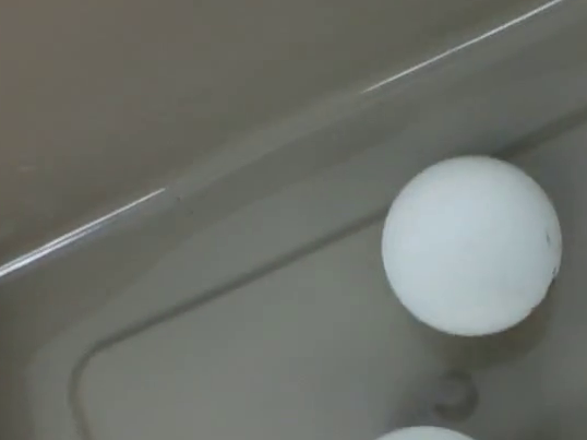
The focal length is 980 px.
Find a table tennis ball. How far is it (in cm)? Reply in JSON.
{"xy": [474, 241], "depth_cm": 21.1}
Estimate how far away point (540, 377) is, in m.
0.233
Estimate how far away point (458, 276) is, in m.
0.211
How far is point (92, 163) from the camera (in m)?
0.242
